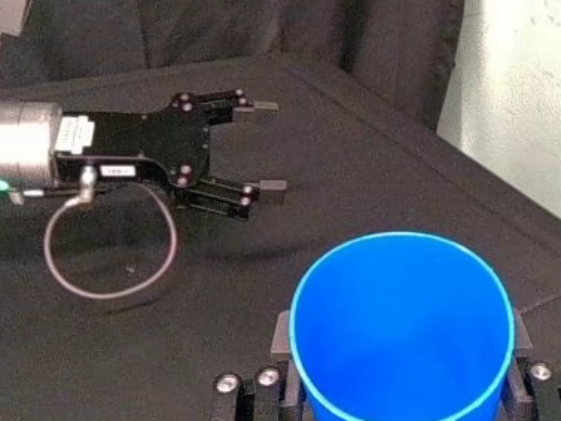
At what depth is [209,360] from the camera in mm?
393

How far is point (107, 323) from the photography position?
1.397ft

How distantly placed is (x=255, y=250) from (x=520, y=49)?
0.61 meters

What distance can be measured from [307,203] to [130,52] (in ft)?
1.31

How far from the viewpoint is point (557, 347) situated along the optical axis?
387mm

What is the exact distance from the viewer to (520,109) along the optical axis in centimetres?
89.3

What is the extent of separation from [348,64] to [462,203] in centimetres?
44.8

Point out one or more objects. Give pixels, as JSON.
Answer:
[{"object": "blue cup", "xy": [401, 339]}]

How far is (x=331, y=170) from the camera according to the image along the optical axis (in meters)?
0.60

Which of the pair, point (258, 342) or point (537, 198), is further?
point (537, 198)

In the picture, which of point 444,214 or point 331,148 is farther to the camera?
point 331,148

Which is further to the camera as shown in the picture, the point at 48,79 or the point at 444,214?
the point at 48,79

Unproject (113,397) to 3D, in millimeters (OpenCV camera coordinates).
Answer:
(-98, 112, 373)

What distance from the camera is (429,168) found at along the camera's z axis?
0.59 meters

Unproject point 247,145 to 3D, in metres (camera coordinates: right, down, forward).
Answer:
(-0.034, -0.071, 0.642)

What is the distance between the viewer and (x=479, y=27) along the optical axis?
93.5 cm

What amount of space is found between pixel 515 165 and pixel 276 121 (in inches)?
18.46

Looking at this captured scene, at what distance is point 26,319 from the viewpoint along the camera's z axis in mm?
432
